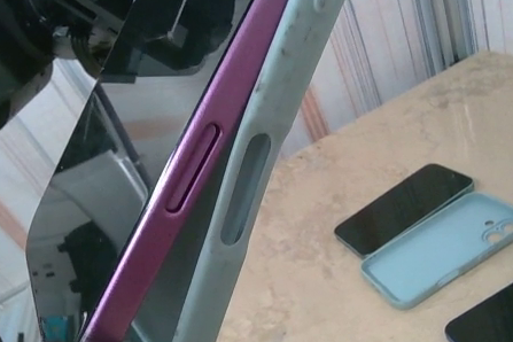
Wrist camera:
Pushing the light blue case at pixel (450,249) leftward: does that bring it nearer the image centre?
yes

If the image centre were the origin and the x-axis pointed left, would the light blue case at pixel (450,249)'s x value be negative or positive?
negative

